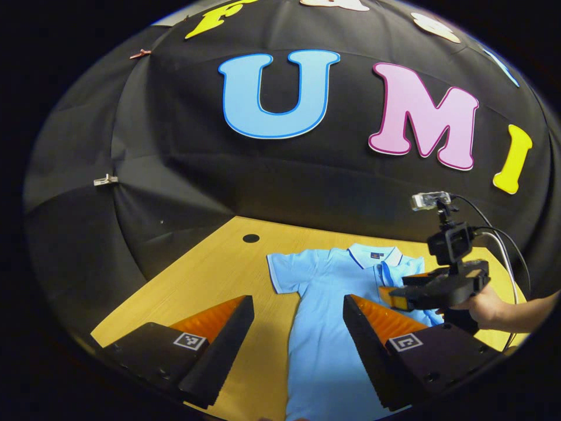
### Give the pixel coordinates of the table. Don't guess: give 'N/A' if it isn't shown.
(201, 280)

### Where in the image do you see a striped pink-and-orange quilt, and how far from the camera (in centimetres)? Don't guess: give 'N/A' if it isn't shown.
N/A

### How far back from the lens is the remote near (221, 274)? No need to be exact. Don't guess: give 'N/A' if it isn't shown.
N/A

